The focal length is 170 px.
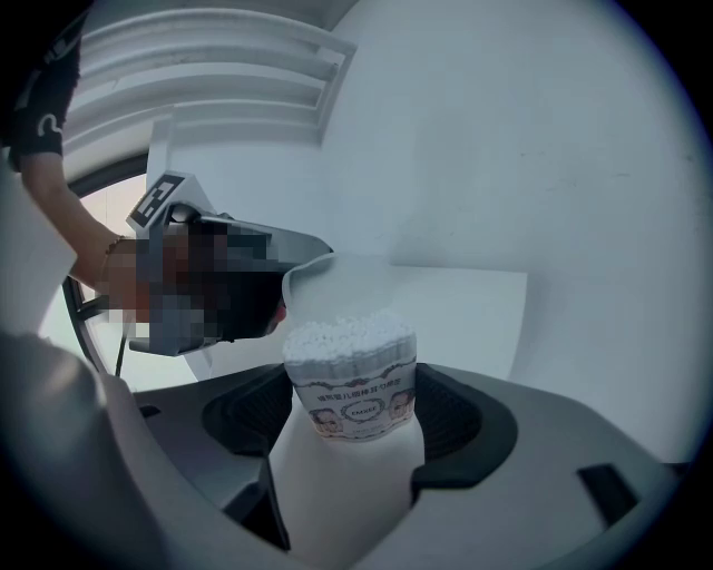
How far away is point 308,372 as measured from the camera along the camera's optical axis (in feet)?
0.220

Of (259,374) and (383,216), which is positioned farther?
(383,216)

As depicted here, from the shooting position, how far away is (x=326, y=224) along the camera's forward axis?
103.5 cm

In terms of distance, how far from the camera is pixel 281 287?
0.124 metres

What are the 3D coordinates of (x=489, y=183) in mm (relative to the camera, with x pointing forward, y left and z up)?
(373, -387, 290)

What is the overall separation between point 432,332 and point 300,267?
18.6cm

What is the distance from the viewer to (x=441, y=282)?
384 millimetres

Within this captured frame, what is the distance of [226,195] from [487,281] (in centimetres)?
114.5

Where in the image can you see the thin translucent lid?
[319,276]

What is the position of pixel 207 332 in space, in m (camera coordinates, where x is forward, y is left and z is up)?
(0.110, 0.124, -0.042)

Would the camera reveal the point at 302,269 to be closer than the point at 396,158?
Yes

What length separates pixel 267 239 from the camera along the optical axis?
0.339 feet

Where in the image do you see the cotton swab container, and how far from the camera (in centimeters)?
[350,373], 6.7 centimeters

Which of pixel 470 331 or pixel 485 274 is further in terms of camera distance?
pixel 485 274

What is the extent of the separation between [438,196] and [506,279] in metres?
0.359

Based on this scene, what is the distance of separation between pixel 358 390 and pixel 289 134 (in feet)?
4.321

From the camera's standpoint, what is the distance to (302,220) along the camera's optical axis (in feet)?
3.105

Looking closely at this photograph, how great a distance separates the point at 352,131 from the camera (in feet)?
2.298

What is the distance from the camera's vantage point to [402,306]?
30.2 centimetres
